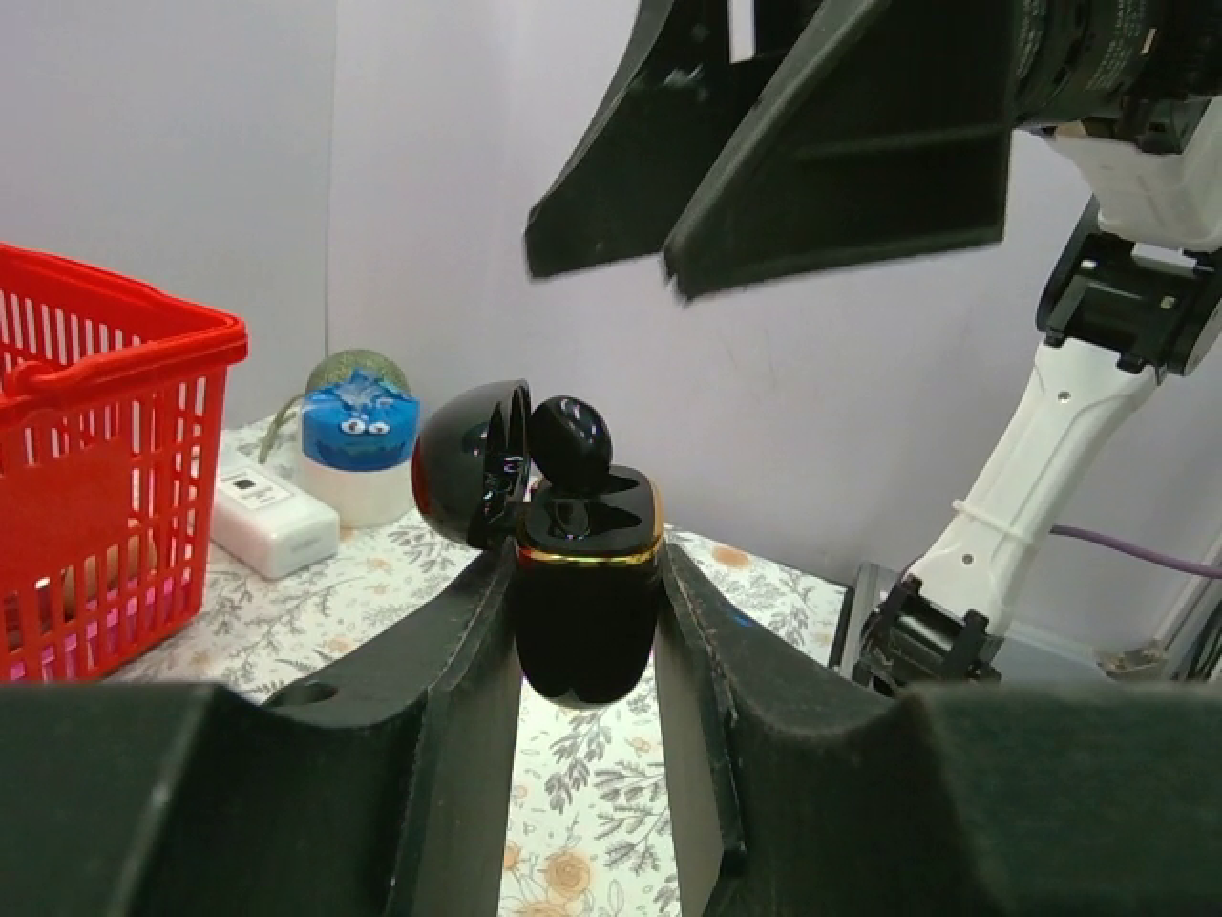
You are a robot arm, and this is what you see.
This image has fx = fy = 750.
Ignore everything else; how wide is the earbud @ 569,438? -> About 1.4 cm across.
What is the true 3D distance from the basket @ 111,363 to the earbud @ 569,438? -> approx 38.5 cm
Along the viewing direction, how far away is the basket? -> Around 40.7 cm.
